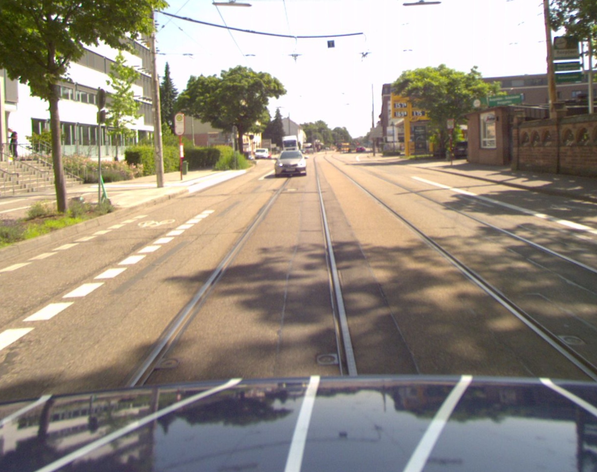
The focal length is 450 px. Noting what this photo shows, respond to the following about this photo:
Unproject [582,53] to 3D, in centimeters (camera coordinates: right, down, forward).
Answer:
(1056, -669, 1528)

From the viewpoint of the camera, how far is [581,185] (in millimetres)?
14448

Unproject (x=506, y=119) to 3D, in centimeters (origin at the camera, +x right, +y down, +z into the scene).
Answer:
(1173, -649, 2395)

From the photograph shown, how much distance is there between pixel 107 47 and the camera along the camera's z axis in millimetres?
10958

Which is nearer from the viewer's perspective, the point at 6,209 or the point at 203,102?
the point at 6,209

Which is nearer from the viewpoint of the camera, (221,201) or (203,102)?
(221,201)

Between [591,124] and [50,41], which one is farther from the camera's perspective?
[591,124]

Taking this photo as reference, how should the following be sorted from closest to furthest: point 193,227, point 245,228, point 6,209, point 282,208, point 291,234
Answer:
point 291,234, point 245,228, point 193,227, point 282,208, point 6,209

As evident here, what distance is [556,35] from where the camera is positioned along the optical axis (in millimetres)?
14835

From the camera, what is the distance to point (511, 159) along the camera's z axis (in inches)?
960

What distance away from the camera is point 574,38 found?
15.0 metres

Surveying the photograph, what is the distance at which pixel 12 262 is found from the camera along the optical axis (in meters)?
8.12

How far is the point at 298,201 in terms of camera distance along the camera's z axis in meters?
13.3

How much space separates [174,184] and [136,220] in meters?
10.2

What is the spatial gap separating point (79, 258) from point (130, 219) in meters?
4.93

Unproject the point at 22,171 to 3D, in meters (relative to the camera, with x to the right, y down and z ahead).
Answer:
(-12.30, -2.96, 20.36)

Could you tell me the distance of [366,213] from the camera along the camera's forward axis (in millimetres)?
10969

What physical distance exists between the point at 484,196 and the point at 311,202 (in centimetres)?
532

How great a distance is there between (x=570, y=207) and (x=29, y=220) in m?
13.3

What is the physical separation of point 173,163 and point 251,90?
9479mm

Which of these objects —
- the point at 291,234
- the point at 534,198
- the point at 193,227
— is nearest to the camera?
the point at 291,234

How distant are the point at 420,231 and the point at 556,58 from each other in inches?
465

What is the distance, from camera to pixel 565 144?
662 inches
